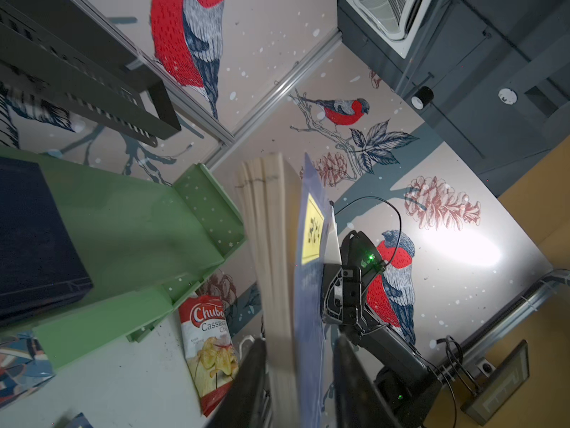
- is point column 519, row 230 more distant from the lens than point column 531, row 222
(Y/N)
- N.
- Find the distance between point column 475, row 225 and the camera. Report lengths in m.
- 0.725 meters.
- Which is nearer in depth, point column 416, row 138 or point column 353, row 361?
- Point column 353, row 361.
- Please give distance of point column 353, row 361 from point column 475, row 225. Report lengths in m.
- 0.870 meters.
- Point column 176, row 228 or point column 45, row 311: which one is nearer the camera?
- Point column 45, row 311.
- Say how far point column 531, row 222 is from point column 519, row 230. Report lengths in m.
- 0.462 meters.
